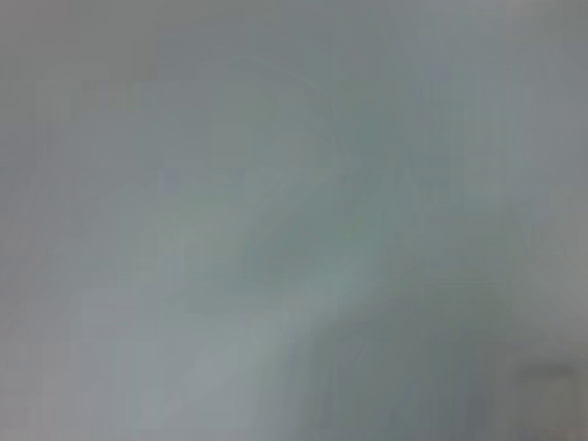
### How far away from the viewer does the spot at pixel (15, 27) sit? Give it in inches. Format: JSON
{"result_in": 8.7}

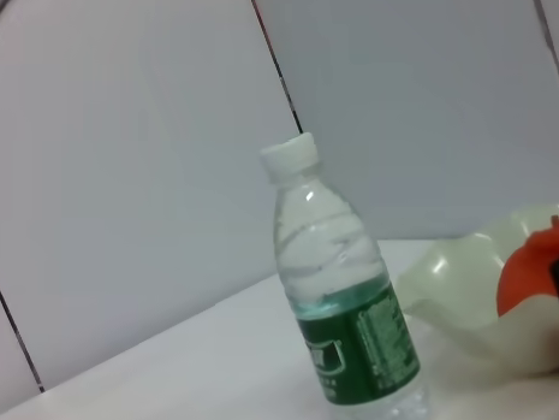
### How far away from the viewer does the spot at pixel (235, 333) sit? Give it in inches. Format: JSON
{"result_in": 29.3}

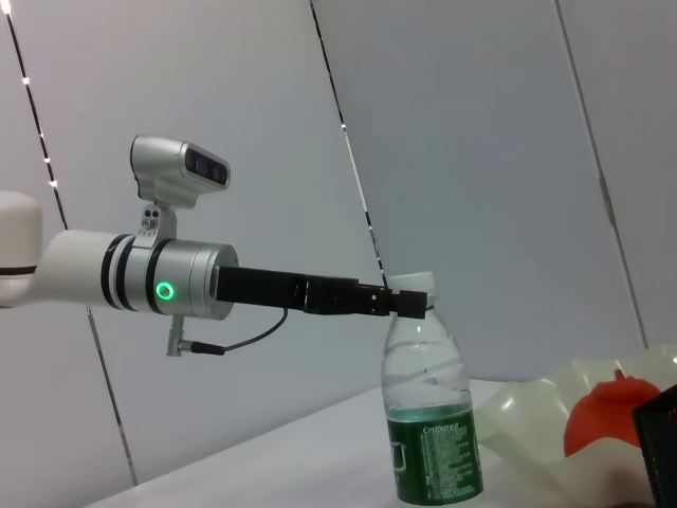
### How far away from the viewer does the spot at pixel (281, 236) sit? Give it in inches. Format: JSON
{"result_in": 36.0}

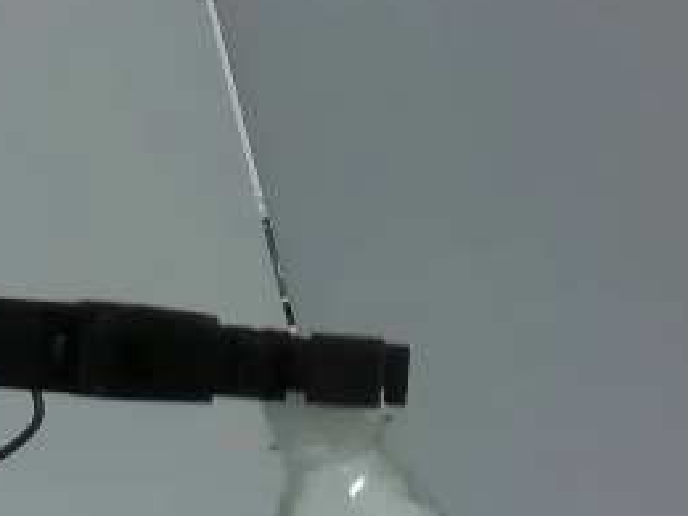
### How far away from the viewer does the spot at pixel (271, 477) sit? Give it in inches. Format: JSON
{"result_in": 37.7}

